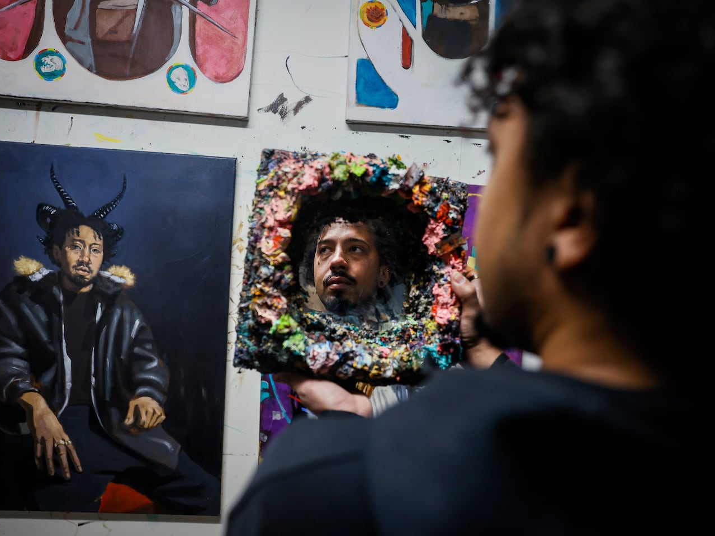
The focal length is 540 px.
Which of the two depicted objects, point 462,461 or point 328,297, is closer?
point 462,461

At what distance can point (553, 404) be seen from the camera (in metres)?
0.30

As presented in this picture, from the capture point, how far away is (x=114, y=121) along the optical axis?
1.50 metres

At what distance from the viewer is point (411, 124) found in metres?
1.55

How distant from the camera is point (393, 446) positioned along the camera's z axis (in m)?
0.33

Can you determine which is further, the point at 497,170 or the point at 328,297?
the point at 328,297

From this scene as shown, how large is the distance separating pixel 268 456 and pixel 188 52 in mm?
1396

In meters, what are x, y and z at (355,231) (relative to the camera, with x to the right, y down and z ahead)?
(0.00, -0.08, 1.18)

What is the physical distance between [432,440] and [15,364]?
4.81 feet

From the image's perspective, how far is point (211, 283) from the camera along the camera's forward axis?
1461mm

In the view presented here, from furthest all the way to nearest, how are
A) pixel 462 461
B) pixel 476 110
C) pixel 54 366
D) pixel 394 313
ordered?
pixel 54 366 → pixel 394 313 → pixel 476 110 → pixel 462 461

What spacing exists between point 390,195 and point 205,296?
0.63m

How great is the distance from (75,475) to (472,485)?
4.73 feet

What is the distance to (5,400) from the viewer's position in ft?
4.66

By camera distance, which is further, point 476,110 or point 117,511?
point 117,511

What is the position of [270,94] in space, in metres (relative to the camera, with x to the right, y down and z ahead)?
(-0.25, -0.50, 1.53)

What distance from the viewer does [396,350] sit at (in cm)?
106

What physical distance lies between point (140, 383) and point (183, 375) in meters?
0.11

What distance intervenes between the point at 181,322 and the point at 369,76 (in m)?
0.86

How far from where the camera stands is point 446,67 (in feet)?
5.14

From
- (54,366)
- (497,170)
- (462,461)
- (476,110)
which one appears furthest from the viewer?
(54,366)

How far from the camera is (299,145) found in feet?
5.02

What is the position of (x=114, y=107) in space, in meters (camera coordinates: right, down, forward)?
(-0.67, -0.44, 1.49)
